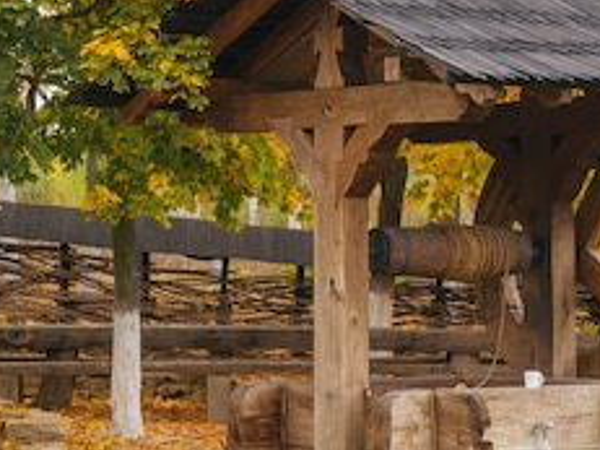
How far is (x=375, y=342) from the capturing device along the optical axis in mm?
18706

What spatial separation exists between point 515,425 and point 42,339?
7.92 metres

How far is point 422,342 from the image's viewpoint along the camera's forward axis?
1922cm

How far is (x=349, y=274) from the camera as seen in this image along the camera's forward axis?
10.7m

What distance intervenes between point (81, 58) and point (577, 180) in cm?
317

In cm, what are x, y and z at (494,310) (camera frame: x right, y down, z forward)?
(124, 55, 1227)

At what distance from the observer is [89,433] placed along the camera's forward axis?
16.4 metres

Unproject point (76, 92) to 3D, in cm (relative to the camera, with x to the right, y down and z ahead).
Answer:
(-142, -84, 1185)

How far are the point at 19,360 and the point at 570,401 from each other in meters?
8.24

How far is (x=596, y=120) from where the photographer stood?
11577 millimetres

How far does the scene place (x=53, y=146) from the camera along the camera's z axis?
1313cm

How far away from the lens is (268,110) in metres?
11.1

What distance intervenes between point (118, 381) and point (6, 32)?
5.16m

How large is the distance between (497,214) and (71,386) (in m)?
7.07

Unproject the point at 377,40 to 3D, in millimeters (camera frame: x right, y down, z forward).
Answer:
(432, -1030, 10549)

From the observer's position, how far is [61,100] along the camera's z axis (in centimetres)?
1269

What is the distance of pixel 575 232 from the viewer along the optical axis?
12242 millimetres
